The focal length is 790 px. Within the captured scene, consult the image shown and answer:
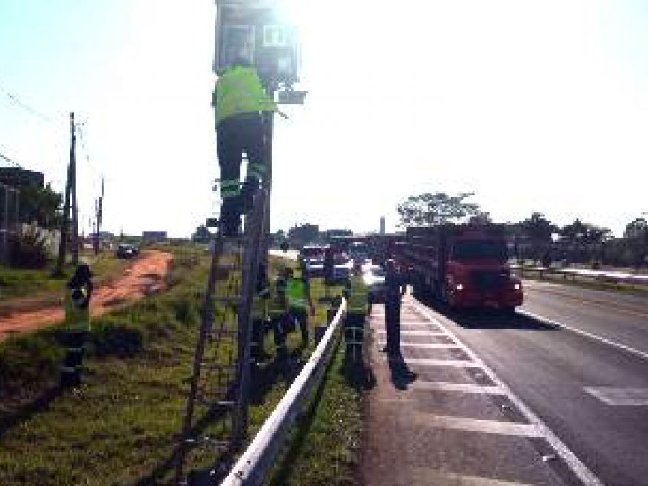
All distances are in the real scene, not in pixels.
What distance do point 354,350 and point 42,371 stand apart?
682cm

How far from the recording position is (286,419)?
6462 mm

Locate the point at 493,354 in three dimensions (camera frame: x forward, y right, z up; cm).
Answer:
(1630, 349, -228)

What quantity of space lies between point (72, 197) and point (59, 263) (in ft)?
32.7

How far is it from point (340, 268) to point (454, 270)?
15.2 meters

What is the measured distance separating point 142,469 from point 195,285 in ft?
88.3

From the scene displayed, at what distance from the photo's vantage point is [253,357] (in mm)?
13107

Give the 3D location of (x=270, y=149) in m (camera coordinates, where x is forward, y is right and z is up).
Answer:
(6.28, -0.43, 0.74)

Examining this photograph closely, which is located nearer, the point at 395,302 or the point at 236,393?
the point at 236,393

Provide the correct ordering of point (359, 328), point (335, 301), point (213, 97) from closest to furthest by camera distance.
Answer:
point (213, 97)
point (359, 328)
point (335, 301)

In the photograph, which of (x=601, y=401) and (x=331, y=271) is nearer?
(x=601, y=401)

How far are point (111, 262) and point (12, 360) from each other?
5783cm

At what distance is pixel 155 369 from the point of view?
1315 cm

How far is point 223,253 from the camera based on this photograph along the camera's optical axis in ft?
24.4

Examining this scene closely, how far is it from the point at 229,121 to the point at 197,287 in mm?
25625

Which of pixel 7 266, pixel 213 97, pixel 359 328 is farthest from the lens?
pixel 7 266

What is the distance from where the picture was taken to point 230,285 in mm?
8074

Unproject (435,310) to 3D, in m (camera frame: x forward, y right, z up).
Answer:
(28.58, 4.02, -2.44)

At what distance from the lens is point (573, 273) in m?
55.2

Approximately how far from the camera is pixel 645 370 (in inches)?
548

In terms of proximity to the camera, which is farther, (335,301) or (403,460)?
(335,301)

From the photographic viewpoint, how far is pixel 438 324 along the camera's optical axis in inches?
914

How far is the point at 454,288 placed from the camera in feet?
88.9
